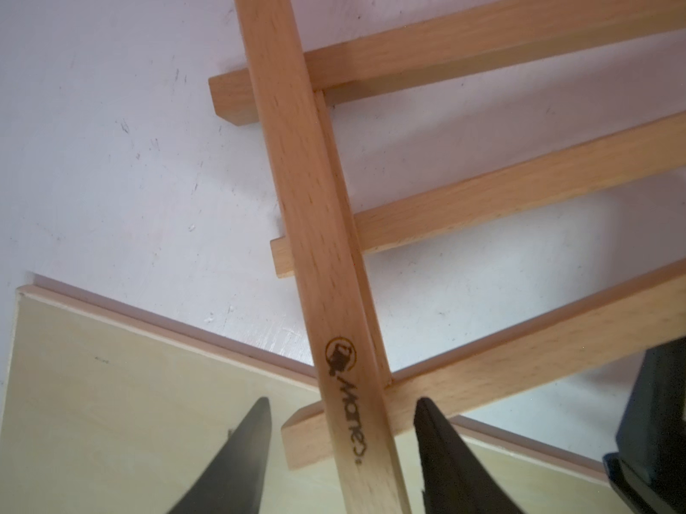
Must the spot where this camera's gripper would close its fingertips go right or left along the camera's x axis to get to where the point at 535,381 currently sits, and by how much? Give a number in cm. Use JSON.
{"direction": "right", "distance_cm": 7.0}

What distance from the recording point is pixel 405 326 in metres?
0.17

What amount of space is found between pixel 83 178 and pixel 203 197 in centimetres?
6.6

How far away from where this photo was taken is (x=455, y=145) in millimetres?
156

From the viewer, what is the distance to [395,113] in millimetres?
153

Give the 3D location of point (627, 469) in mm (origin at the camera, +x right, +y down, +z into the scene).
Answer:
(119, 83, 122)

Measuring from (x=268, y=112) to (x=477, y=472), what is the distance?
107 mm

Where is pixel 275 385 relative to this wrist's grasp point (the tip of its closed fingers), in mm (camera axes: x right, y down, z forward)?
(-41, 24, 80)

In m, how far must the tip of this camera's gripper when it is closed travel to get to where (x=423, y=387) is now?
0.03

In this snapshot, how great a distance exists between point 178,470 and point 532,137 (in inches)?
11.15

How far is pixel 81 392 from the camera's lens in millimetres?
176

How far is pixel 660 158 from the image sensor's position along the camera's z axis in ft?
0.39

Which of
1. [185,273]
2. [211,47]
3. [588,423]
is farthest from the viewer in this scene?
[588,423]

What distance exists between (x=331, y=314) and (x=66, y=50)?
190mm

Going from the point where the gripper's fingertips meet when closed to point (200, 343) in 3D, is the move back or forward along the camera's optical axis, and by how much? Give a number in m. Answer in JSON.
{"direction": "forward", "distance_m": 0.076}

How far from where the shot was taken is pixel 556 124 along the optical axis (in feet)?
0.51

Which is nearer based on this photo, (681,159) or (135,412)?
(681,159)

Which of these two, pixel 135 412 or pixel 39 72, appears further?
pixel 135 412

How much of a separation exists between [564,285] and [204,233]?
21.1 cm

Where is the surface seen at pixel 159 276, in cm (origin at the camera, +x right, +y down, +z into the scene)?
(-10.6, 1.0, 16.5)

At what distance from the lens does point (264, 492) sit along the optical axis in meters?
0.19

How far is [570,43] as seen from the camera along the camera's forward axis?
12.6cm

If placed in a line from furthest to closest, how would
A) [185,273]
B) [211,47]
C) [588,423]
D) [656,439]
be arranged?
[588,423] → [185,273] → [211,47] → [656,439]

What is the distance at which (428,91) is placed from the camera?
15.1 centimetres

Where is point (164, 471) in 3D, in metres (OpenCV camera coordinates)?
(-0.114, 0.129, 0.185)

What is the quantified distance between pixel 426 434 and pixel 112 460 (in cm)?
21.0

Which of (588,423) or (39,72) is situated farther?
(588,423)
